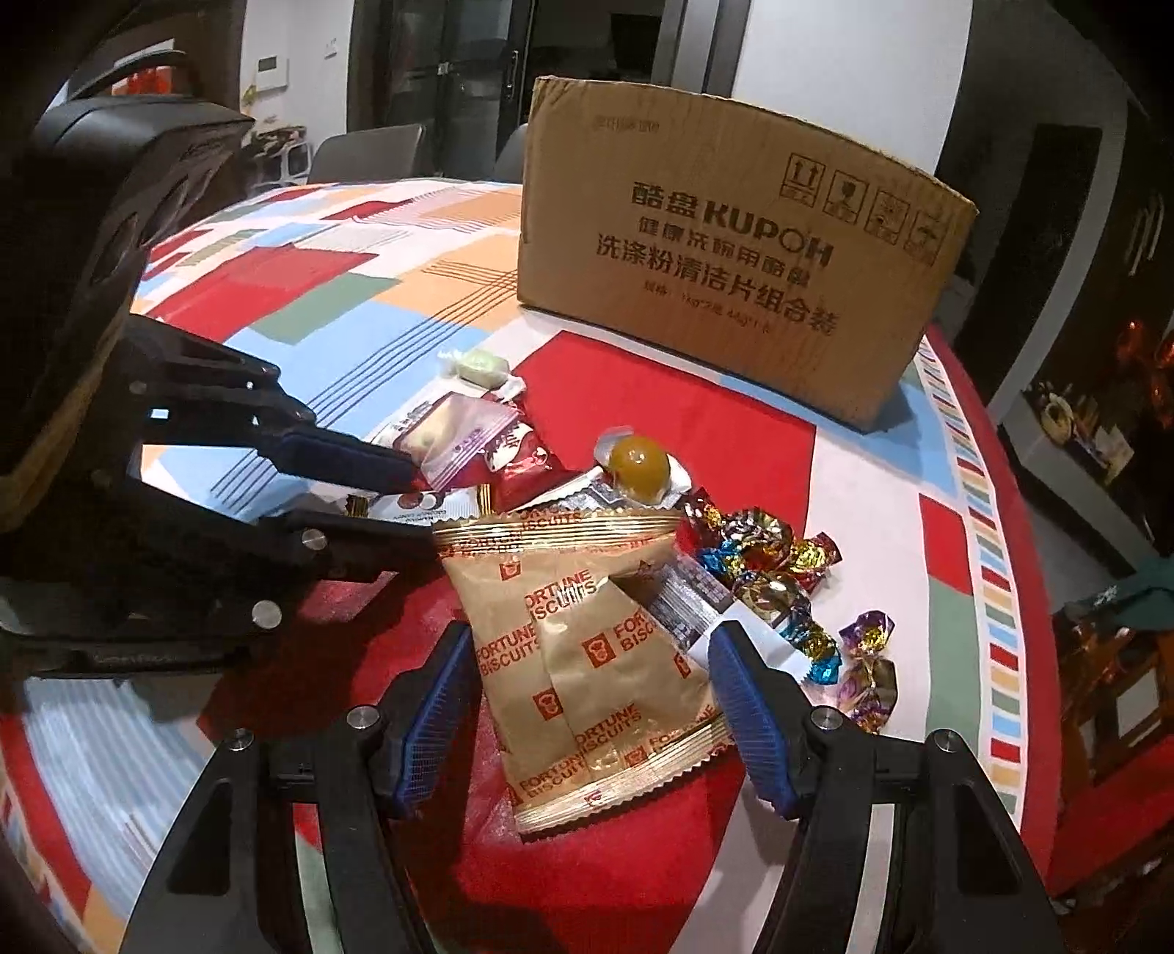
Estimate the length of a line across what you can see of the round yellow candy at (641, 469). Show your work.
Real size ≈ 2.6 cm
Edge pixels: (610, 453), (669, 483)
Size in the image = √((669 − 610)² + (483 − 453)²) = 66 px
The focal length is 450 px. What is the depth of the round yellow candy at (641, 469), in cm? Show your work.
Distance from the camera = focal length × real size ÷ size in the image = 450 × 2.6 ÷ 66 = 17.7 cm
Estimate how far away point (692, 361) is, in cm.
25.1
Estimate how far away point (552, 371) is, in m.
0.23
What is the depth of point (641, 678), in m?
0.10
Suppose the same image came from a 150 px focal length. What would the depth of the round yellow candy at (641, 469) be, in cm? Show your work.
Distance from the camera = focal length × real size ÷ size in the image = 150 × 2.6 ÷ 66 = 5.9 cm
